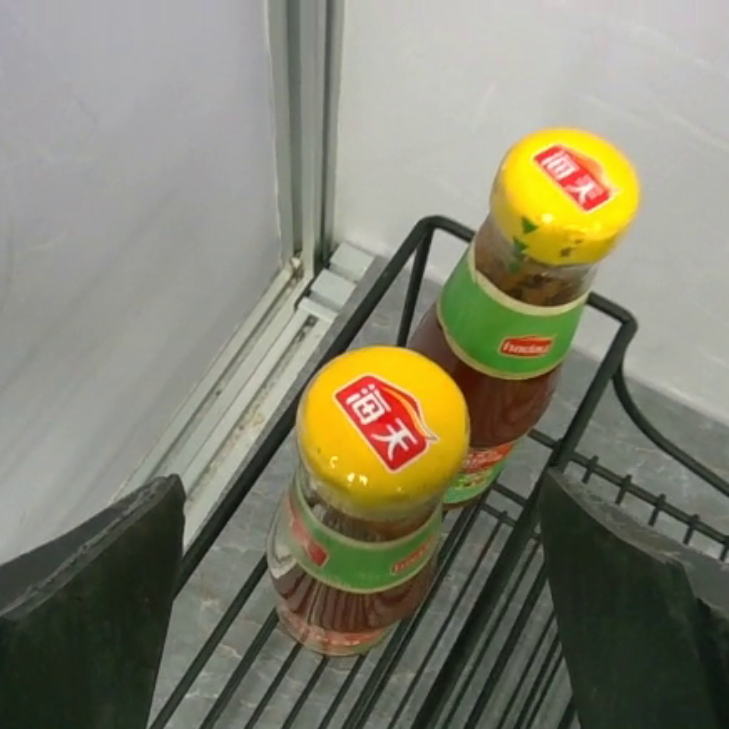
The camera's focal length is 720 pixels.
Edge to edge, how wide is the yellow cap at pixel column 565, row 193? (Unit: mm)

About 32 mm.

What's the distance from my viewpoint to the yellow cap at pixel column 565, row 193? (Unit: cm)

The depth is 16.3 cm.

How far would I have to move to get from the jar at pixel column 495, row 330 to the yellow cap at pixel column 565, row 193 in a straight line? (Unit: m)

Around 0.046 m, point to point.

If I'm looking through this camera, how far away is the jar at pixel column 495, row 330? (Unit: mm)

I'd estimate 197 mm.

